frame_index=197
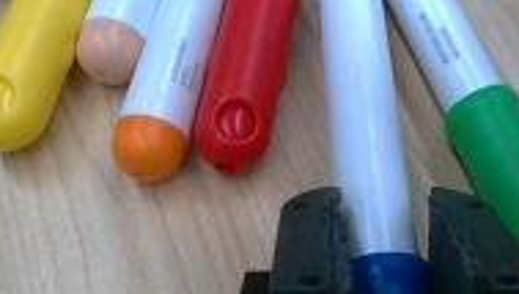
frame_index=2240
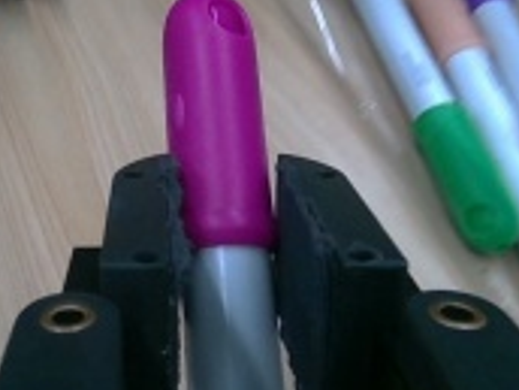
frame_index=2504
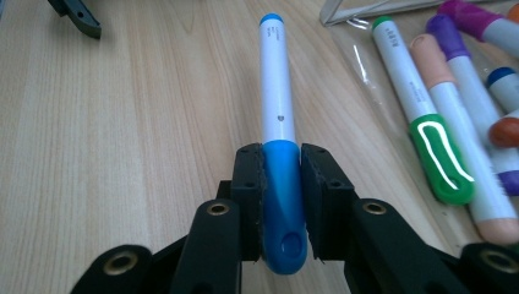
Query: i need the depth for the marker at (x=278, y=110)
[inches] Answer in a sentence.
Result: The distance from the camera to the marker at (x=278, y=110) is 4.6 in.
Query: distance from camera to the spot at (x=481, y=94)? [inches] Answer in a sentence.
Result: The image puts the spot at (x=481, y=94) at a depth of 6.0 in.
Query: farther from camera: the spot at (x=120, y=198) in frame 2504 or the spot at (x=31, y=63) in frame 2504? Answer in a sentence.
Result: Out of the spot at (x=120, y=198) in frame 2504 and the spot at (x=31, y=63) in frame 2504, the one further from the camera is the spot at (x=31, y=63) in frame 2504.
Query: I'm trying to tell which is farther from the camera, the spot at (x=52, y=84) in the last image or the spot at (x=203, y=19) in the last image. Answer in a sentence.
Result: When the spot at (x=52, y=84) in the last image and the spot at (x=203, y=19) in the last image are compared by camera distance, the farther is the spot at (x=203, y=19) in the last image.
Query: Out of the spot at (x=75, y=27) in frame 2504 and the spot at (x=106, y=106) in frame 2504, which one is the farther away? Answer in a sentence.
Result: Between the spot at (x=75, y=27) in frame 2504 and the spot at (x=106, y=106) in frame 2504, the greater distance from the camera belongs to the spot at (x=75, y=27) in frame 2504.
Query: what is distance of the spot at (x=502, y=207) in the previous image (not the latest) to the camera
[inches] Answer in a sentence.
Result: The spot at (x=502, y=207) in the previous image (not the latest) sits 7.6 in from the camera.
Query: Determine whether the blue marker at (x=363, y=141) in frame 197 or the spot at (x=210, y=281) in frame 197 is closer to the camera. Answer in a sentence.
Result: Between the blue marker at (x=363, y=141) in frame 197 and the spot at (x=210, y=281) in frame 197, the one that comes first in depth is the blue marker at (x=363, y=141) in frame 197.
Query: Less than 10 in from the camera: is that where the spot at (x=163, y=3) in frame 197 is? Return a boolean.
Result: True
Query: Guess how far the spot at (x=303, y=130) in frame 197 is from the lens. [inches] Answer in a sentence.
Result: The camera depth at the spot at (x=303, y=130) in frame 197 is 5.5 in.
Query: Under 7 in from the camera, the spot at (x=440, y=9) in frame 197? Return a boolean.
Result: True
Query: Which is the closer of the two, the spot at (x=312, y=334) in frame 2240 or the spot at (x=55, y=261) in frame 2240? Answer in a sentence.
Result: Of the spot at (x=312, y=334) in frame 2240 and the spot at (x=55, y=261) in frame 2240, the shallower in depth is the spot at (x=312, y=334) in frame 2240.
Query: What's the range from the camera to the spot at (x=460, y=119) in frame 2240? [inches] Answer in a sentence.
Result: From the lens, the spot at (x=460, y=119) in frame 2240 is about 8.2 in away.
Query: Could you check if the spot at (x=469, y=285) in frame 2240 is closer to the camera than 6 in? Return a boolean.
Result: False
